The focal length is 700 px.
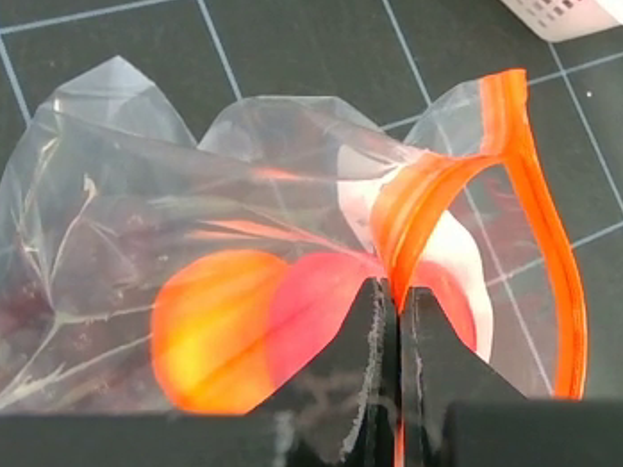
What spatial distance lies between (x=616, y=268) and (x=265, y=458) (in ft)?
1.44

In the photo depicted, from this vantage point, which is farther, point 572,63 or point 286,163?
point 572,63

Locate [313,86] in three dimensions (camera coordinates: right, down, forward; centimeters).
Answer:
(0.2, -8.5, 40.5)

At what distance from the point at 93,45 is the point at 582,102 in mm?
301

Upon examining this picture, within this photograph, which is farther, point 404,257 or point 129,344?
point 129,344

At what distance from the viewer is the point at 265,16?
0.41m

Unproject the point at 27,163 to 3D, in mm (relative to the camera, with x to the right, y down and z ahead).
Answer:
(-137, -35, 363)

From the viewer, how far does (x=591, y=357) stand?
1.348 feet

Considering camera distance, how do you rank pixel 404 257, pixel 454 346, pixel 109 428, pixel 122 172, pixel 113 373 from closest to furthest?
pixel 109 428 < pixel 454 346 < pixel 404 257 < pixel 113 373 < pixel 122 172

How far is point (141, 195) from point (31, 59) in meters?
0.09

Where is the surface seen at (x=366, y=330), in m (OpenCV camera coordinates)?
(0.009, 0.015, 0.111)

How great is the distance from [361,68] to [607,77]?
0.586 ft

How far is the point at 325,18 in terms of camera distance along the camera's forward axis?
0.42 meters

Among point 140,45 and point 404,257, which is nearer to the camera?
point 404,257

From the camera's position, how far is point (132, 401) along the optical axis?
34.3 centimetres

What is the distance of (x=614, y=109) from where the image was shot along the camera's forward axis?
453 millimetres

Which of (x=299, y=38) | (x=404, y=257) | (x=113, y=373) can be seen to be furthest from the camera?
(x=299, y=38)

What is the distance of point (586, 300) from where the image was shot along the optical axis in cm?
41.8

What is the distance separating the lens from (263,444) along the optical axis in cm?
3.7

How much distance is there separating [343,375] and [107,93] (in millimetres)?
318

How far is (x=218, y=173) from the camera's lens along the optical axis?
0.37m

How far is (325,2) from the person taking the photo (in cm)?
41.8

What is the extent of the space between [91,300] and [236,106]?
12.5 cm
